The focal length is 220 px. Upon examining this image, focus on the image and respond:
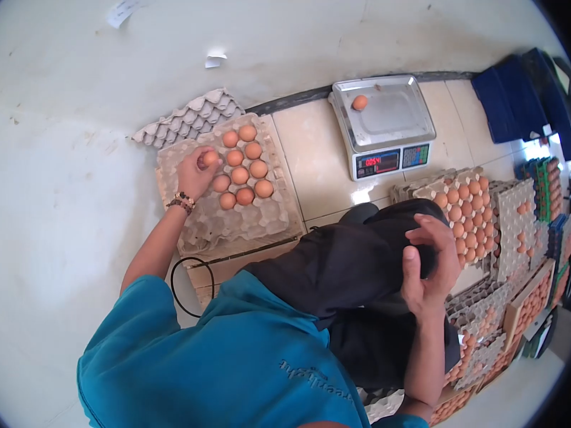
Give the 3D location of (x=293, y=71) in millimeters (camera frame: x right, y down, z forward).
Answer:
(30, -385, 508)

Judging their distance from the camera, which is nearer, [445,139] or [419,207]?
[419,207]

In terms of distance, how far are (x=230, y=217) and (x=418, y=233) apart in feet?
1.398

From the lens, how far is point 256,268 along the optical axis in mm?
433

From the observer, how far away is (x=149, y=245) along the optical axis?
1.101 feet

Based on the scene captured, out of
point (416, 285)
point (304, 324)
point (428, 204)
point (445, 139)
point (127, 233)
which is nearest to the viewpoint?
point (416, 285)

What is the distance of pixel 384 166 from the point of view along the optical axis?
0.670m

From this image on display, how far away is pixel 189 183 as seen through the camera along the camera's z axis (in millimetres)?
418

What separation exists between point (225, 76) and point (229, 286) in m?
0.469

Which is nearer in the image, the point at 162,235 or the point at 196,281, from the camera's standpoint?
the point at 162,235

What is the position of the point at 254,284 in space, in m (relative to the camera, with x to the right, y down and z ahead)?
(-0.057, 0.131, 0.391)

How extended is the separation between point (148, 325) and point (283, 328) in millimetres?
201

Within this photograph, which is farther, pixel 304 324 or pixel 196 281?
pixel 196 281

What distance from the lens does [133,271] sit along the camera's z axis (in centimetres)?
30.6

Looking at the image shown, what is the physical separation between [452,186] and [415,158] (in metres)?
0.215

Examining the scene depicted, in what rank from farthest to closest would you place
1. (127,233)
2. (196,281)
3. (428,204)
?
(196,281) → (127,233) → (428,204)

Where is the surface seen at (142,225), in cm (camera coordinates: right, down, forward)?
(-37.5, 3.3, 49.0)

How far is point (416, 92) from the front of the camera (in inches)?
22.57

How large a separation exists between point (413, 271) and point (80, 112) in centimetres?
69.5

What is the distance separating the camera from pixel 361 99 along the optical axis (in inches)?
22.87

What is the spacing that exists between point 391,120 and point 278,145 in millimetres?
397

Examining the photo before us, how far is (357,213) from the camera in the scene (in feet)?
2.379

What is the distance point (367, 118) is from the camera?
60.7 centimetres
